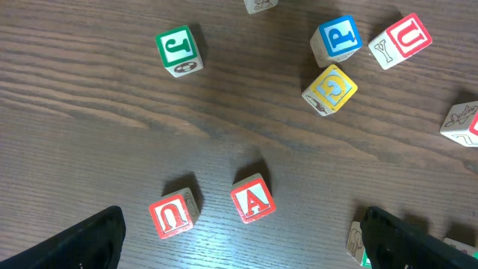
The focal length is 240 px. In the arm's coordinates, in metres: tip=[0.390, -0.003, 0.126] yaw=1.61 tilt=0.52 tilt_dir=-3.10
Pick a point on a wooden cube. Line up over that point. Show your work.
Wooden cube: at (175, 211)
Going straight down, the gripper lands at: (239, 183)
Error right in the image ~ -0.053 m
Error up in the image ~ -0.023 m
Image right, in the arm's axes = (cos(yaw), sin(yaw)) = (cos(1.61), sin(1.61)) = (-0.039, 0.999)
Image up, in the arm's axes = (-sin(yaw), cos(yaw)) = (-0.999, -0.039)
Move = error right * image right + error up * image up = -0.053 * (-0.039, 0.999) + (-0.023) * (-0.999, -0.039) = (0.025, -0.052) m
Target = tip + move = (0.390, -0.003) + (0.025, -0.052) = (0.415, -0.055) m
Distance to move = sqrt(0.025**2 + (-0.052)**2) = 0.058 m
Lined up before moving (within 0.02 m)? 0.058 >= 0.02, so no
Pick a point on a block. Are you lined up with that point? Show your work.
Block: at (181, 59)
Going straight down, the gripper lands at: (239, 183)
Error right in the image ~ -0.050 m
Error up in the image ~ 0.103 m
Image right, in the arm's axes = (cos(yaw), sin(yaw)) = (cos(1.61), sin(1.61)) = (-0.039, 0.999)
Image up, in the arm's axes = (-sin(yaw), cos(yaw)) = (-0.999, -0.039)
Move = error right * image right + error up * image up = -0.050 * (-0.039, 0.999) + 0.103 * (-0.999, -0.039) = (-0.101, -0.054) m
Target = tip + move = (0.390, -0.003) + (-0.101, -0.054) = (0.289, -0.057) m
Distance to move = sqrt((-0.101)**2 + (-0.054)**2) = 0.115 m
Lined up (within 0.02 m)? 0.115 >= 0.02, so no
